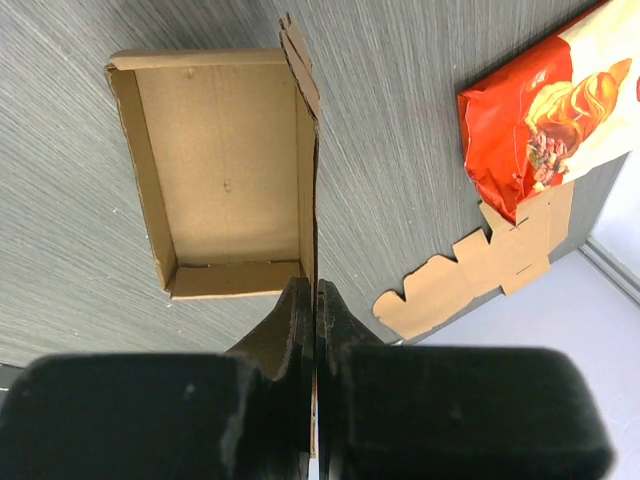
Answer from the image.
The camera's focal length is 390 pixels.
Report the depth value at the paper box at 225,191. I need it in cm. Close to 21.9 cm.
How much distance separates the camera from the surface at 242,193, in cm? The depth is 22.1 cm.
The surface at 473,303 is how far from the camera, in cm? The camera is 76.3 cm from the surface at 473,303.
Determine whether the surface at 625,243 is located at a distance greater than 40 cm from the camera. yes
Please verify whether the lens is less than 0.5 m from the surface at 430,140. yes
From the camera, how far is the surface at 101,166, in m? 0.235 m or so.
